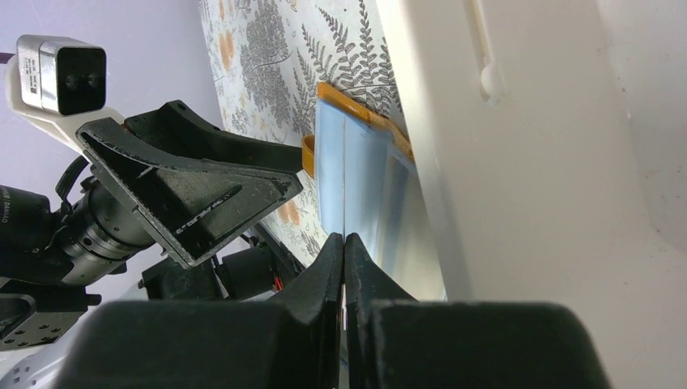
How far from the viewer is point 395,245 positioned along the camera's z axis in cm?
19.2

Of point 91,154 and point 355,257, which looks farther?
point 91,154

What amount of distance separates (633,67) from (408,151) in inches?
3.53

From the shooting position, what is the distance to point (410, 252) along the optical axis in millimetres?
183

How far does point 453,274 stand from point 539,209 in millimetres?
23

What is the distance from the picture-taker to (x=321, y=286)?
3.44 inches

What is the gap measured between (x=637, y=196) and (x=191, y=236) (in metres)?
0.217

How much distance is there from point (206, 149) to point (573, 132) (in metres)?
0.249

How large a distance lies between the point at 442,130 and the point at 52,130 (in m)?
0.254

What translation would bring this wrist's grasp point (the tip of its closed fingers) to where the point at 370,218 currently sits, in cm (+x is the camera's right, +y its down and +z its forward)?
(1.5, -0.7, 5.4)

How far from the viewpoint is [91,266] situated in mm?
258

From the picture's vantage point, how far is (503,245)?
0.068 meters

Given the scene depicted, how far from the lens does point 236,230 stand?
0.220m

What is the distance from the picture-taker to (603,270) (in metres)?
0.079

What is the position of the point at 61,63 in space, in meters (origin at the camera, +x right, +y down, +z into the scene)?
(-0.167, -0.079, 0.203)

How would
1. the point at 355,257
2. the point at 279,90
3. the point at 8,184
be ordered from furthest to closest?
1. the point at 8,184
2. the point at 279,90
3. the point at 355,257

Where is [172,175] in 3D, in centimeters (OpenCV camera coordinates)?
(-10.5, -1.4, 21.0)

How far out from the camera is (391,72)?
0.544 ft

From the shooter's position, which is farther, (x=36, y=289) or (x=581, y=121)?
(x=36, y=289)

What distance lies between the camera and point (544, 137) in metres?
0.073

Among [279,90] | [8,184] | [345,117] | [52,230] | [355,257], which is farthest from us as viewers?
[8,184]

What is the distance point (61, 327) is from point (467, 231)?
13.83 inches

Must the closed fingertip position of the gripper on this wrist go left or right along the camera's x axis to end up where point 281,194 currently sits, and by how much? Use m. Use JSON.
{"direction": "left", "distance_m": 0.040}

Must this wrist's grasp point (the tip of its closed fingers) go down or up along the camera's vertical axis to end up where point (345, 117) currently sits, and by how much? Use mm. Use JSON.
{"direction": "up", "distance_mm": 63}

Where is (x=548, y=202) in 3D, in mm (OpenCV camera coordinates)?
(42, 1, 73)

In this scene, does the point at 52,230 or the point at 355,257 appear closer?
the point at 355,257

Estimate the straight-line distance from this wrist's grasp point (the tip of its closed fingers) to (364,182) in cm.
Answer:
5.5
